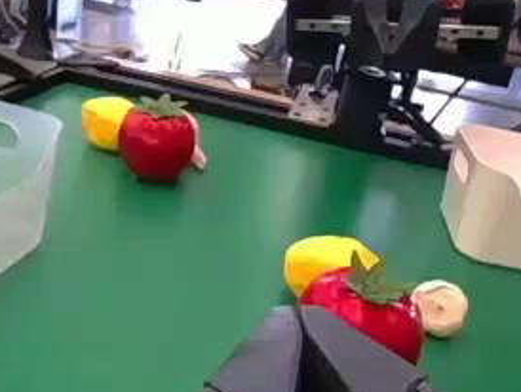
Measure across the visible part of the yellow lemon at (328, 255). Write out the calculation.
Real size ~ 5.3 cm
Edge pixels: (284, 273), (360, 243)
Apparent size = sqrt((360 - 284)**2 + (273 - 243)**2) = 82 px
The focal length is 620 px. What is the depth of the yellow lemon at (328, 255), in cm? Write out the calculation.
Depth = focal length * real size / apparent size = 620 * 5.3 / 82 = 40.1 cm
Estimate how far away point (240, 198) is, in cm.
54.3
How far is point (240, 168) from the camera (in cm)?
60.9
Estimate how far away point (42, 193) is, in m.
0.395
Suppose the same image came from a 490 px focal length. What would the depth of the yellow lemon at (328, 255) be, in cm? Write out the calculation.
Depth = focal length * real size / apparent size = 490 * 5.3 / 82 = 31.7 cm
